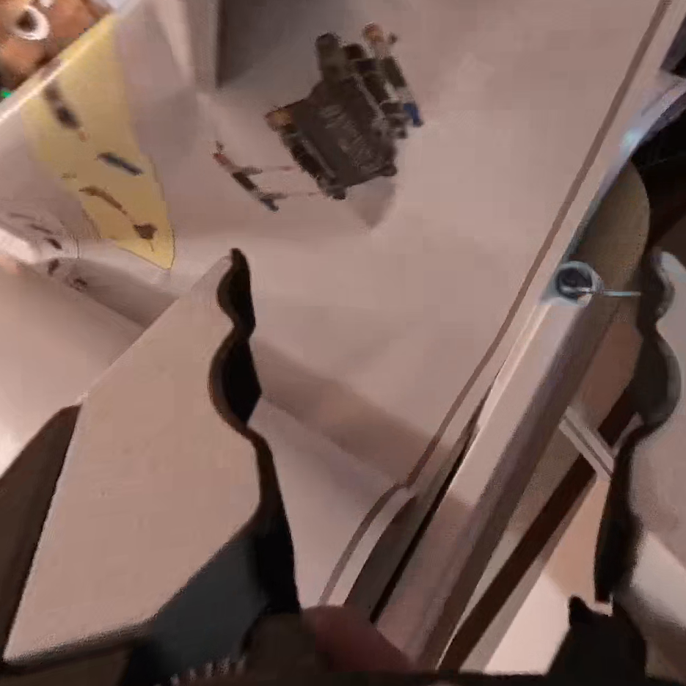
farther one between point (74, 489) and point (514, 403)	Point (514, 403)
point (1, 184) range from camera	8.0 in
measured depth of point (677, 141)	14.9 in
